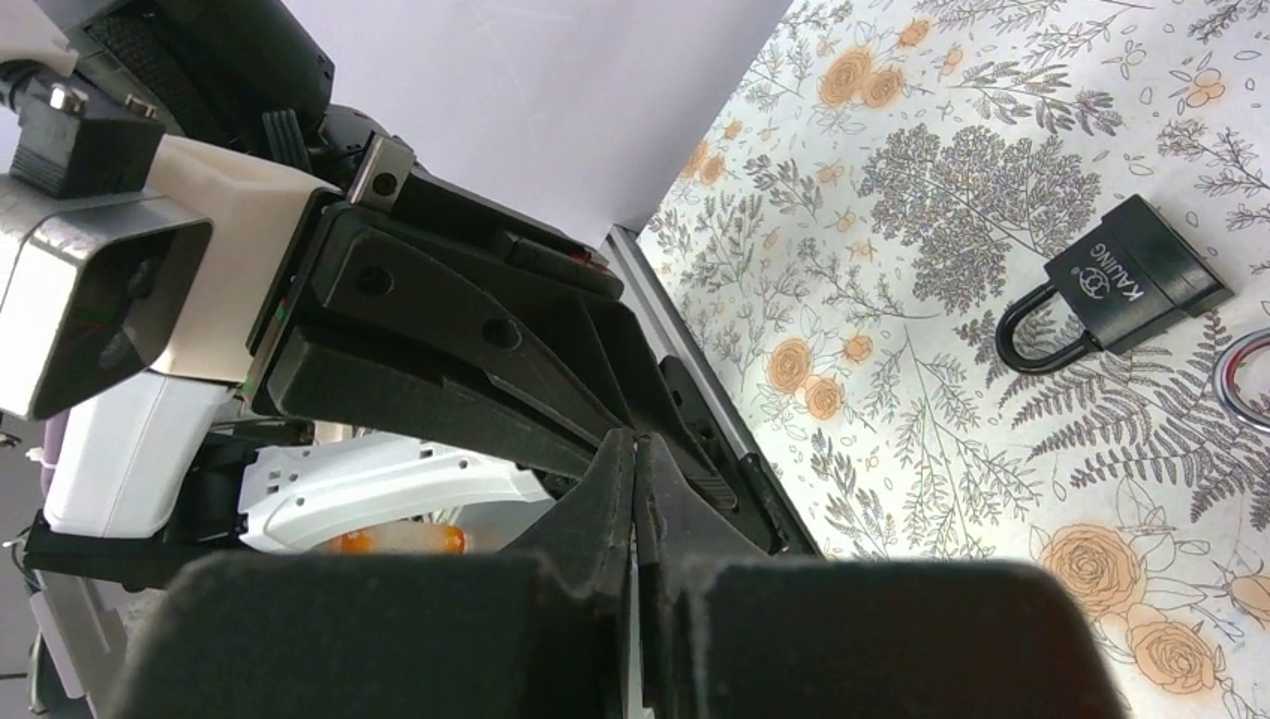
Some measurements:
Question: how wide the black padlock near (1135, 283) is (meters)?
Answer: 0.052

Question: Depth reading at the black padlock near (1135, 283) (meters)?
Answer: 0.275

